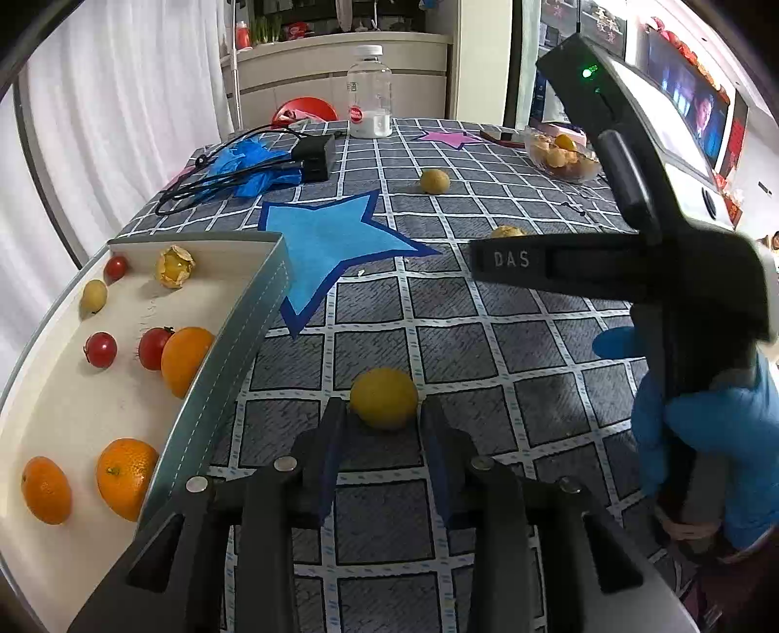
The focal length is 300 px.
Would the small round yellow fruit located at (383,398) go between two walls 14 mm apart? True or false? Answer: false
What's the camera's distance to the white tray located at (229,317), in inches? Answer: 4.7 in
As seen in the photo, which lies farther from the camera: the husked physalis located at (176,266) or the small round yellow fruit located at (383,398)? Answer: the husked physalis
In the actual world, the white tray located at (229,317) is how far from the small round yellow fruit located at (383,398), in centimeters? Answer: 7.5 cm
